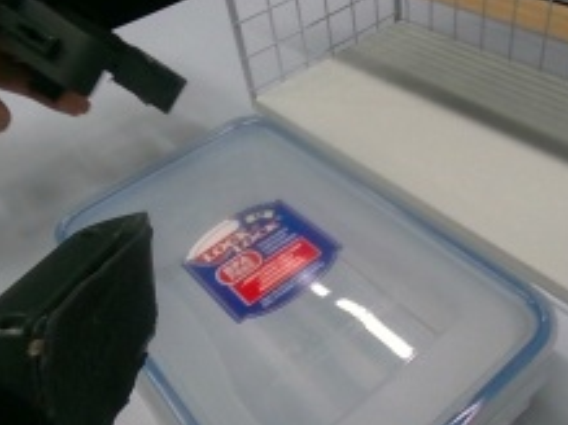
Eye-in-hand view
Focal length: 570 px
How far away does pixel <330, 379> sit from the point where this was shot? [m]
Looks like 0.178 m.
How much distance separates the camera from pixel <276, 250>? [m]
Roughly 0.221 m.
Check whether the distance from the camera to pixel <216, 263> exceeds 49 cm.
Nope.
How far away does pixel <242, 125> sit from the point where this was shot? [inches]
I'd estimate 11.6 in.
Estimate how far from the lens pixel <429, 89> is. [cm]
Roughly 39.0 cm from the viewpoint.
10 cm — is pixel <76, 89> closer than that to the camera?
Nope.
